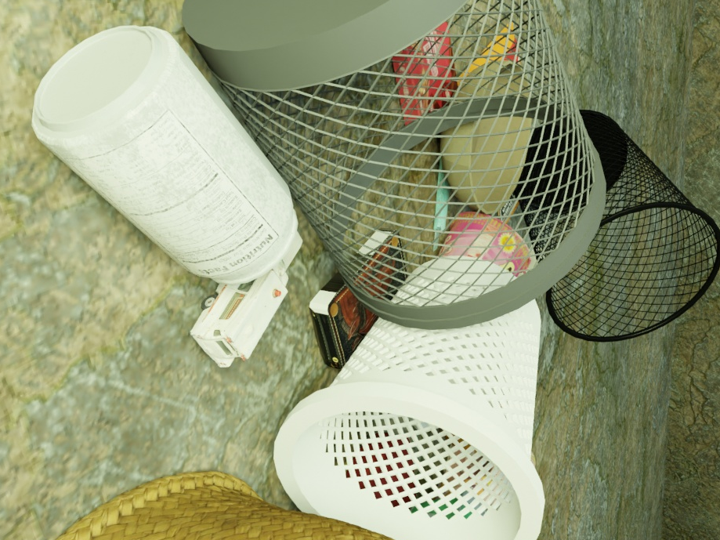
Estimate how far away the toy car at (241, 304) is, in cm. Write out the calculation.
Edges: (296, 231), (216, 364)
True size across the line of sight ≈ 10.4 cm
Apparent size = sqrt((296 - 216)^2 + (364 - 231)^2) = 155 px
Focal length ≈ 720 px
Distance from the camera = focal length * true size / apparent size = 720 * 10.4 / 155 = 48.3 cm
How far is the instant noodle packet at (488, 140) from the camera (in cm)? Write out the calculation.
Edges: (512, 22), (462, 201)
True size across the line of sight ≈ 22.1 cm
Apparent size = sqrt((512 - 462)^2 + (201 - 22)^2) = 186 px
Distance from the camera = focal length * true size / apparent size = 720 * 22.1 / 186 = 85.5 cm
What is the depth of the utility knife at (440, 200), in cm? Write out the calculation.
Edges: (441, 160), (436, 250)
True size across the line of sight ≈ 9.4 cm
Apparent size = sqrt((441 - 436)^2 + (250 - 160)^2) = 90 px
Distance from the camera = focal length * true size / apparent size = 720 * 9.4 / 90 = 75.2 cm
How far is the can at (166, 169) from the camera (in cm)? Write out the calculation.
Edges: (74, 47), (257, 278)
True size across the line of sight ≈ 15.8 cm
Apparent size = sqrt((257 - 74)^2 + (278 - 47)^2) = 295 px
Distance from the camera = focal length * true size / apparent size = 720 * 15.8 / 295 = 38.6 cm
